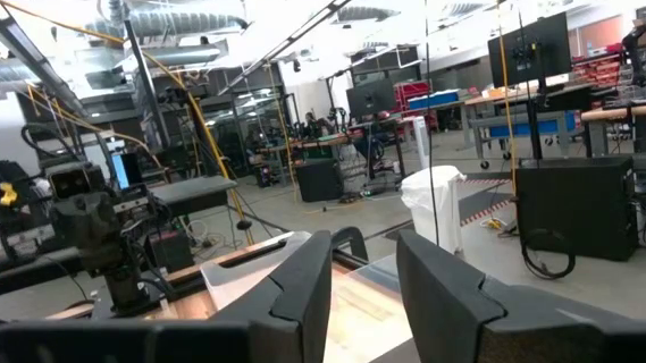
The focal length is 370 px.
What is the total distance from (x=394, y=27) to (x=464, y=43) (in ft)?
3.366

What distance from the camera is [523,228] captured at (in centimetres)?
220.9

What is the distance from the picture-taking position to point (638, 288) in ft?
5.510

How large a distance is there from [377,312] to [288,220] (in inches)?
143.09

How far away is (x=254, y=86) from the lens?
204.23 inches

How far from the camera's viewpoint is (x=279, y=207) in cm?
481.5

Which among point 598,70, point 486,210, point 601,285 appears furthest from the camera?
point 598,70

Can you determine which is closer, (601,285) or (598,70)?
(601,285)

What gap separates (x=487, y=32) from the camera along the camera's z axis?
5.068 metres

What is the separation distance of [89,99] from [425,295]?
18.328ft

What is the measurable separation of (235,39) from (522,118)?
360.9 centimetres

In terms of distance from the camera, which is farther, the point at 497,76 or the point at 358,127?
the point at 358,127

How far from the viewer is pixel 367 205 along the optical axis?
406.2 centimetres

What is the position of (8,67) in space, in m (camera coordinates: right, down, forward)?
(-3.533, -1.284, 4.229)

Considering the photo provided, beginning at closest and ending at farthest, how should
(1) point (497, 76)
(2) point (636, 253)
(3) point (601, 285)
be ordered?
1. (3) point (601, 285)
2. (2) point (636, 253)
3. (1) point (497, 76)

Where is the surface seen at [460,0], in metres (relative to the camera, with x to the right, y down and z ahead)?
(1.889, -2.488, 4.975)

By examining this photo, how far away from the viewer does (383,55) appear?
517.2 centimetres

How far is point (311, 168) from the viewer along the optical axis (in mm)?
4613

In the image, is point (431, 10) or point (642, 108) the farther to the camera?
point (431, 10)

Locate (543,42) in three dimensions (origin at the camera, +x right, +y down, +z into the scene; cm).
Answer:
(149.0, -94.0, 242.7)

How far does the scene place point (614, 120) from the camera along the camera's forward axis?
6.767 feet

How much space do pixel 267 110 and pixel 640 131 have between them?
416.3cm

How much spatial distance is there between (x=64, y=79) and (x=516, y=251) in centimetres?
504.5
